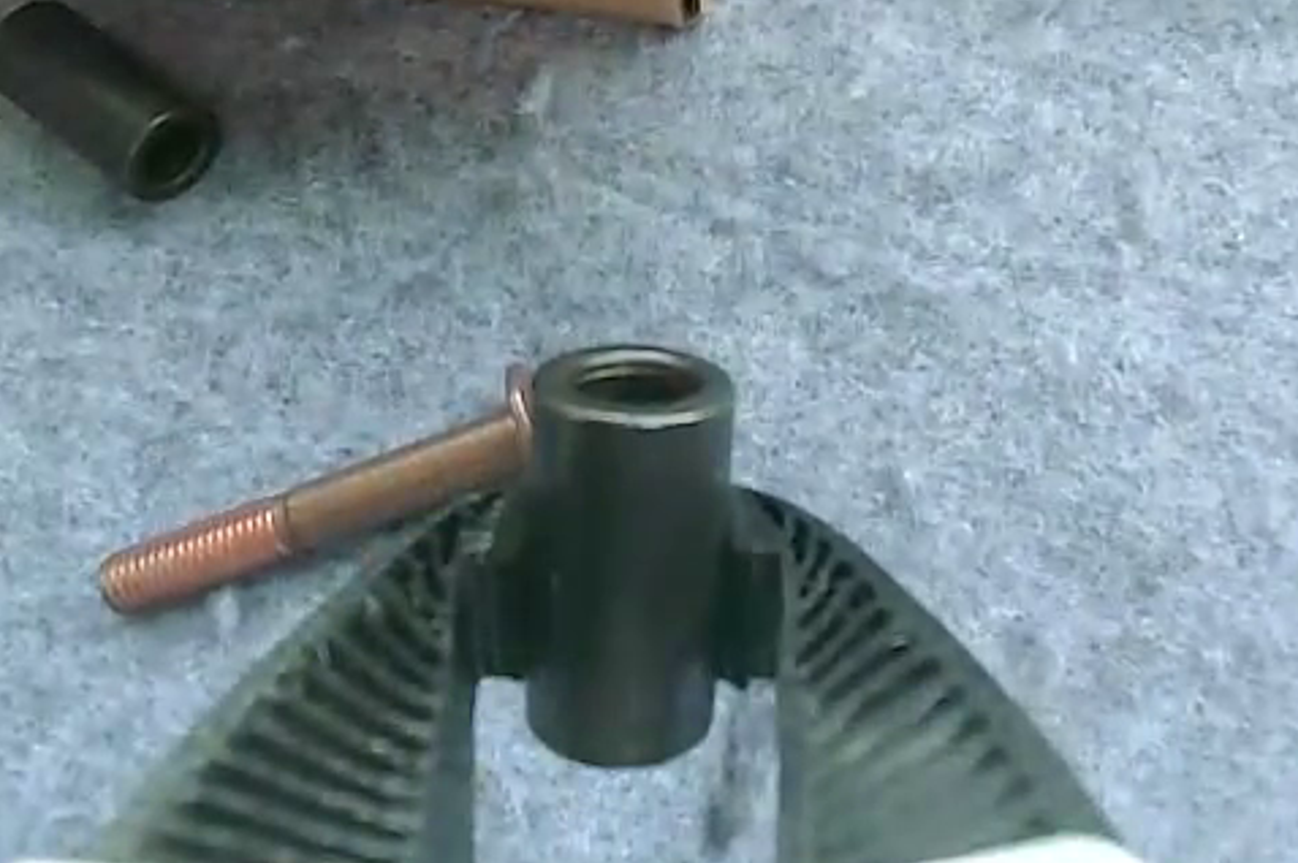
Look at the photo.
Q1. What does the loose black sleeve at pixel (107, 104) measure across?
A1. approximately 1.8 centimeters

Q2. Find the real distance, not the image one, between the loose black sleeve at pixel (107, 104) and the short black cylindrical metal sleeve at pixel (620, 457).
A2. approximately 12.7 centimeters

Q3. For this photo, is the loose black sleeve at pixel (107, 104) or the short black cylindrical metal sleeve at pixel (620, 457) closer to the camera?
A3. the short black cylindrical metal sleeve

